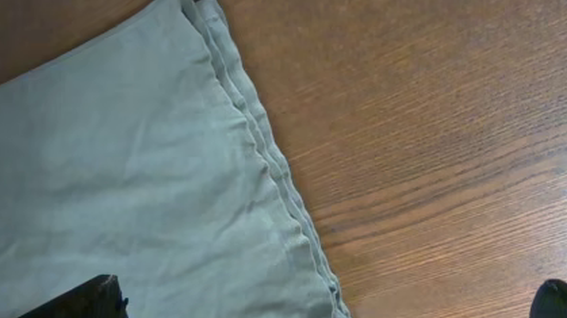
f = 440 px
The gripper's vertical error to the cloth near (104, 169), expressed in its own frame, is 3.3 in down.
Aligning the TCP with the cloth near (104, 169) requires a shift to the left.
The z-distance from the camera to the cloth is 12.8 in.
